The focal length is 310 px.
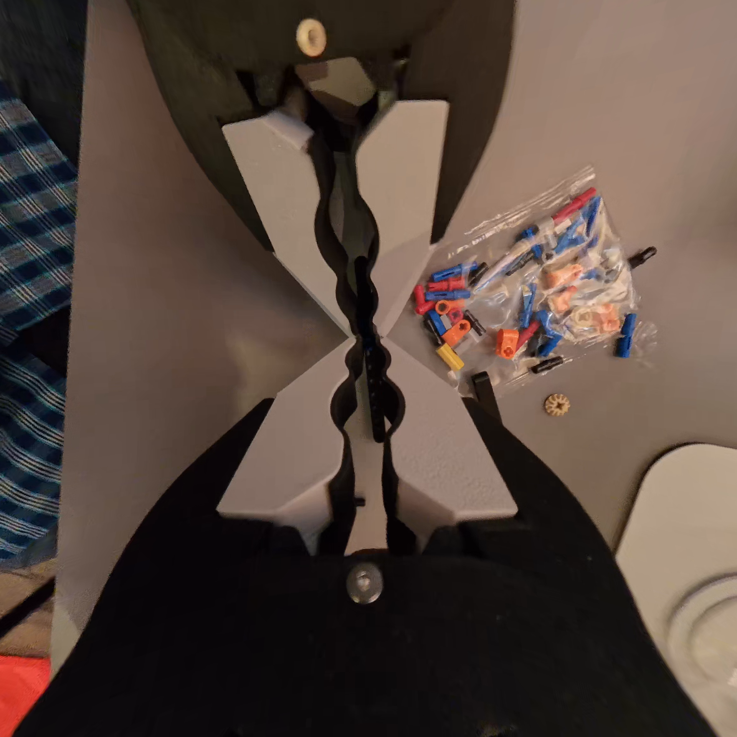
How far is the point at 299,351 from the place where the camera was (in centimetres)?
17.9

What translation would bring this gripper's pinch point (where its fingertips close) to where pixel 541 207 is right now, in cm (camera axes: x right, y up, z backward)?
(8.9, 6.9, -0.8)

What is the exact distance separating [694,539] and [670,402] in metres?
0.09

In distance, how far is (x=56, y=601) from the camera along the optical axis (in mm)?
212

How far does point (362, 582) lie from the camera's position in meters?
0.05

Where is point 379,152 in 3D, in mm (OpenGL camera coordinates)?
(3, 63, -90)

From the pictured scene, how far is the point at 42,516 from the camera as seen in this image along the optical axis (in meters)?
0.22

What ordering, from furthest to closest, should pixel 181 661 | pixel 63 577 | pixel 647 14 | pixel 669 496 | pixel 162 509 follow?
pixel 63 577 > pixel 669 496 > pixel 647 14 > pixel 162 509 > pixel 181 661

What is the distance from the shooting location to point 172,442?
19.1cm

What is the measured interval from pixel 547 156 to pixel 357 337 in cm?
13.8

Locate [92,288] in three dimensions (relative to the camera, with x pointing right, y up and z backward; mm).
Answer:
(-157, 46, -176)

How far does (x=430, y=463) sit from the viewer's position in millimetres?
74

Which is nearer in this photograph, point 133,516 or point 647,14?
point 647,14

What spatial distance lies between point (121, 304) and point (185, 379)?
0.178 ft

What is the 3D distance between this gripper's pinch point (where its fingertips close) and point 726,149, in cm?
20.1

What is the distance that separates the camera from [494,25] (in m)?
0.07

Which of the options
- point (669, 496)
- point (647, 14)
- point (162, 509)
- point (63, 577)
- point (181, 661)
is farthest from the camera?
point (63, 577)

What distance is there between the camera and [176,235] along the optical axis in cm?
17.0

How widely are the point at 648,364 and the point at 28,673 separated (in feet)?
6.26

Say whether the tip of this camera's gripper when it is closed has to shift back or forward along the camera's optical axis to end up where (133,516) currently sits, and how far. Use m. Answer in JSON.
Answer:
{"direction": "forward", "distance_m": 0.047}

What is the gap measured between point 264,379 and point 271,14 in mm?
147

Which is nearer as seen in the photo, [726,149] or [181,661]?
[181,661]

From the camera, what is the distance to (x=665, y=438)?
17.9 centimetres

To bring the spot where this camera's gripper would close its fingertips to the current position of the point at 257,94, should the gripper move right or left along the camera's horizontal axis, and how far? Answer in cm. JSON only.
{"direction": "left", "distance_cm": 3.0}

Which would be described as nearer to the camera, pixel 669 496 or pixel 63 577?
pixel 669 496

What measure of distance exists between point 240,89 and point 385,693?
0.13 metres

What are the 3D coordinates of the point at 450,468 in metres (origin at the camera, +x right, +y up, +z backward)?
(0.019, -0.024, -0.073)
